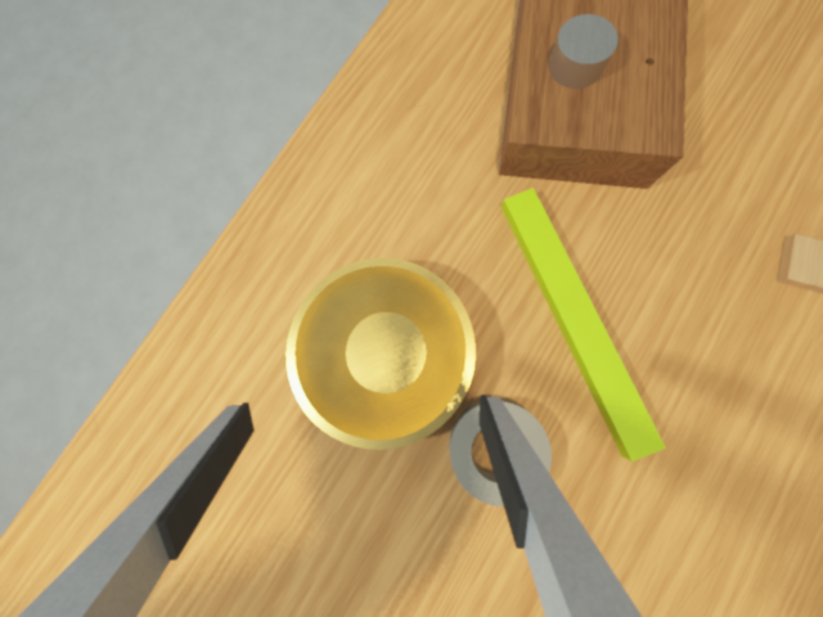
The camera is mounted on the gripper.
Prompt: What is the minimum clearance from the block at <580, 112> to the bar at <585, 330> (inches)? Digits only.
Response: 0.5

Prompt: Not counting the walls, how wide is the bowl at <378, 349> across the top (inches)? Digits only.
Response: 3.9

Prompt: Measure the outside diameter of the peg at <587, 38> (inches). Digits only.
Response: 1.3

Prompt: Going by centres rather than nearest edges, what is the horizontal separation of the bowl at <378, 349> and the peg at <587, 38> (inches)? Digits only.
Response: 8.2

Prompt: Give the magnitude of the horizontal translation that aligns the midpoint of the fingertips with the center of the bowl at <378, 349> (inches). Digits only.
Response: 1.1

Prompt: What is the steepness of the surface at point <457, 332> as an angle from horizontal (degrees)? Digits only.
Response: 53

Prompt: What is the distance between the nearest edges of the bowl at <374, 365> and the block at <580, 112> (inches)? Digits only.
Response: 3.5

